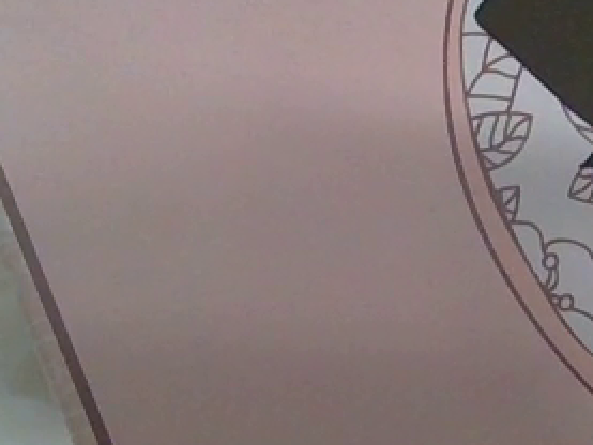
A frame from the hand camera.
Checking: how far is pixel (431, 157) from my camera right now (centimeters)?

About 11.9 centimeters.

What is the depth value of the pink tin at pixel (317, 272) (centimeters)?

About 11.0 centimeters.

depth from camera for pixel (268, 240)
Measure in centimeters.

About 11.0 centimeters.

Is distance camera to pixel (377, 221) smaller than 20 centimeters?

Yes.

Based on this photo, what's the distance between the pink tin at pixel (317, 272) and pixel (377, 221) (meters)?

About 0.011 meters.

